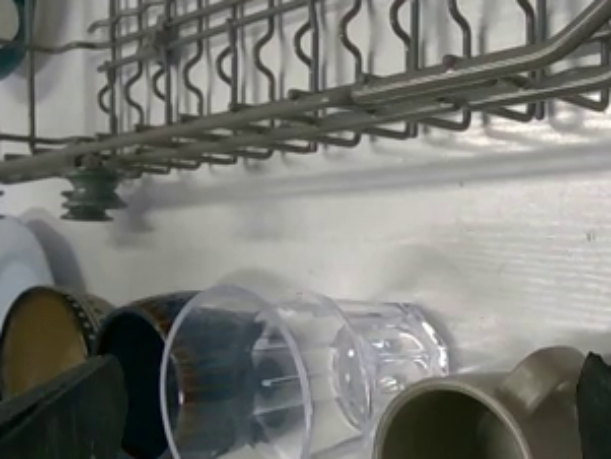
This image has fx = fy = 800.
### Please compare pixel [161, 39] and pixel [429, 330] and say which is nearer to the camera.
Pixel [429, 330].

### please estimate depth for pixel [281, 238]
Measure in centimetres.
About 39.8 centimeters.

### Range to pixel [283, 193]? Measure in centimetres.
About 39.7 centimeters.

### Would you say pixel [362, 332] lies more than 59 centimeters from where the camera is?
No.

